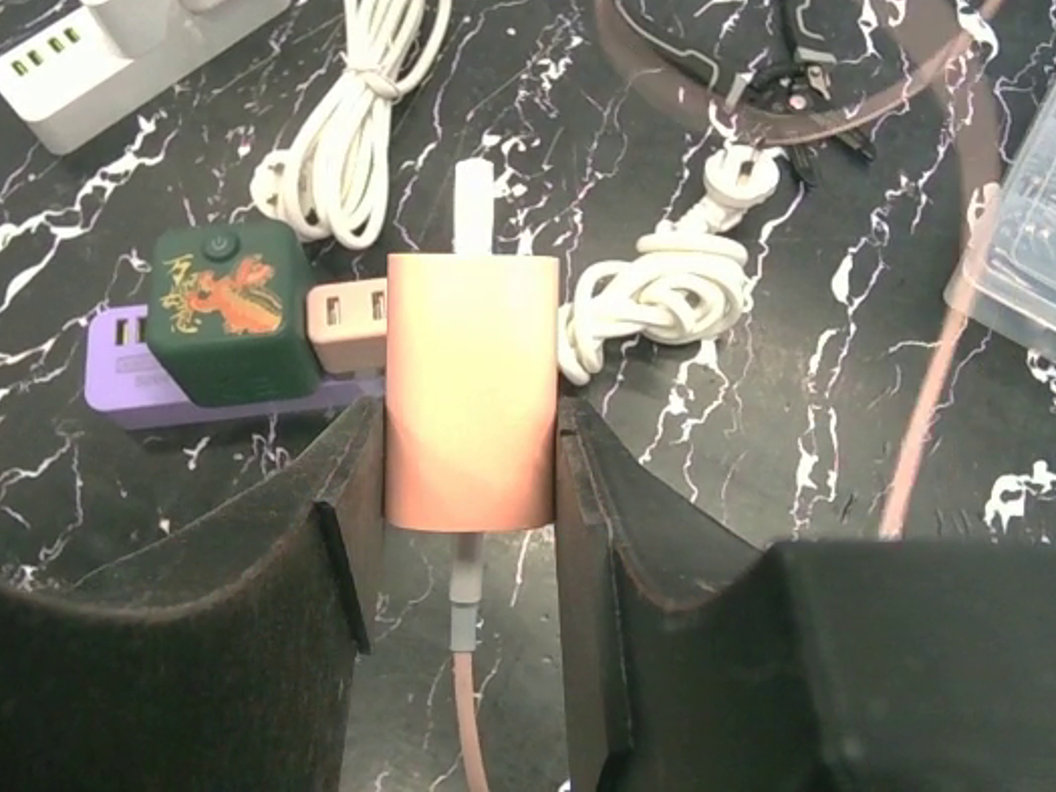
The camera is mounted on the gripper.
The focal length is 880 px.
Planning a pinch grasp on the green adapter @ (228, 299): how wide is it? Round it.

approximately 6 centimeters

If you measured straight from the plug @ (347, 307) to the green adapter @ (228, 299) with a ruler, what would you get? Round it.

approximately 5 centimeters

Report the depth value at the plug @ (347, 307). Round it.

approximately 35 centimeters

